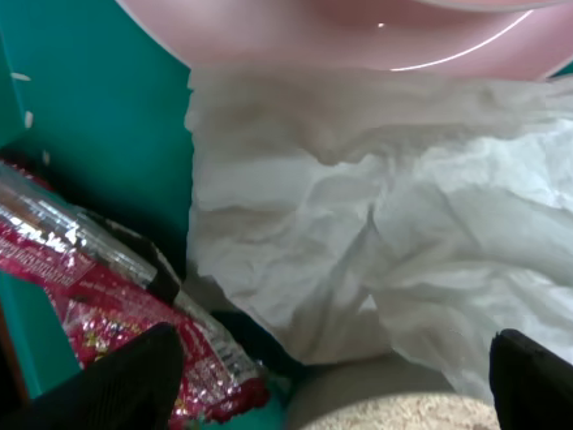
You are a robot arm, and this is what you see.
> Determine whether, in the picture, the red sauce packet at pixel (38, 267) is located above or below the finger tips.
above
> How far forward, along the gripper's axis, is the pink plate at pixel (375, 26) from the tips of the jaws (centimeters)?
7.6 cm
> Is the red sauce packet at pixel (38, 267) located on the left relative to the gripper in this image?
yes
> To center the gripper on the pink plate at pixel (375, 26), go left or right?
right
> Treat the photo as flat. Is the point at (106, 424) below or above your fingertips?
below
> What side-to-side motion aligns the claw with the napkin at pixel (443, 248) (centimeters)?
3.4 cm right
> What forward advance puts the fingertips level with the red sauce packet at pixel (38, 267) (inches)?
1.6 in
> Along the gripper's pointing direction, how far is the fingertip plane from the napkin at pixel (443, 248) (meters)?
0.044 m
